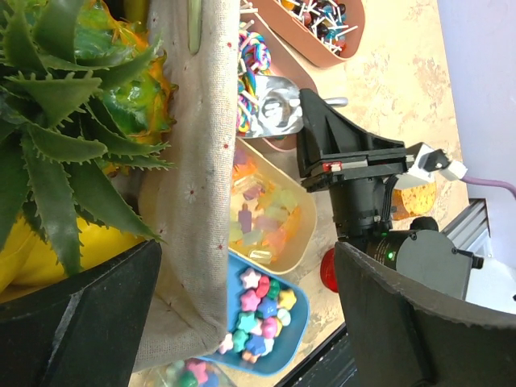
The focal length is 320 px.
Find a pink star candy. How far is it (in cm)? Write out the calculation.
Location: (250, 300)
Edges: (250, 289), (250, 310)
Size in pixels = 310 - 289 = 21 px
Real size ≈ 2.3 cm
Depth = focal length * real size / size in pixels = 320 * 2.3 / 21 = 35.0 cm
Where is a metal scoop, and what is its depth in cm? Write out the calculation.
Location: (278, 117)
Edges: (272, 76), (272, 136)
Size in pixels = 136 - 76 = 60 px
Real size ≈ 5.7 cm
Depth = focal length * real size / size in pixels = 320 * 5.7 / 60 = 30.4 cm
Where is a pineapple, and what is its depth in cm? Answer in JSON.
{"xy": [85, 89], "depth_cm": 6.4}
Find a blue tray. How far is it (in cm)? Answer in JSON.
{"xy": [269, 364], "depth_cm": 36.1}
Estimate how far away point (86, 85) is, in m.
0.064
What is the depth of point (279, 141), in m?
0.348
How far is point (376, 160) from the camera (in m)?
0.310
